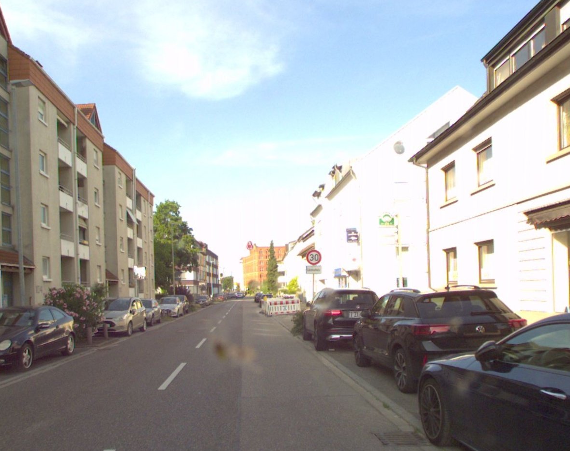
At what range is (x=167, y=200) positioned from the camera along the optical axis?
7890cm

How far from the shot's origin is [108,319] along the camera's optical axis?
1718 centimetres

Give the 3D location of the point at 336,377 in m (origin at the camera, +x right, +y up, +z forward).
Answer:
(0.87, -2.66, 8.21)

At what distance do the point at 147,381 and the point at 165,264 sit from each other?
61262mm

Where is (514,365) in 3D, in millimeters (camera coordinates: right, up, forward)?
(1656, -1032, 3561)

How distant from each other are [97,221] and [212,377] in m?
27.8

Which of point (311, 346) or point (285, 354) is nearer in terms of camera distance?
point (285, 354)

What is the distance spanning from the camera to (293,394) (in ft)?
22.6

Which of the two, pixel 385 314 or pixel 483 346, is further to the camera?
pixel 385 314

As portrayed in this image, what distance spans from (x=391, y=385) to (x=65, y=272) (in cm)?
2551

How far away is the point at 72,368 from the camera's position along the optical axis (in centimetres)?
976

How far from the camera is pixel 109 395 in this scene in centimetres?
676

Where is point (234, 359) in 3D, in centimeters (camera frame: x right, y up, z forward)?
(-120, -304, 1044)

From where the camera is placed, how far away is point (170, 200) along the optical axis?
79.3 meters

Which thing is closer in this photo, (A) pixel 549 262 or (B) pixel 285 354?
(B) pixel 285 354

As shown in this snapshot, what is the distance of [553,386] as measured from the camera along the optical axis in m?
3.05

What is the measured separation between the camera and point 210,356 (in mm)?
10808

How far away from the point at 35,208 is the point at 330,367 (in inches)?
767

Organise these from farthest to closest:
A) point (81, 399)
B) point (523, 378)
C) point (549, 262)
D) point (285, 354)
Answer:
point (549, 262) → point (285, 354) → point (81, 399) → point (523, 378)

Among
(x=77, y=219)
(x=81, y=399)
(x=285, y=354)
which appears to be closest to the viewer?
(x=81, y=399)

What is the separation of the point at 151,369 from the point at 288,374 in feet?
9.60

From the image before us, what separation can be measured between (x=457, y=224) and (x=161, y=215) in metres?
64.0

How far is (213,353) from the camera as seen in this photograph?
37.8 feet
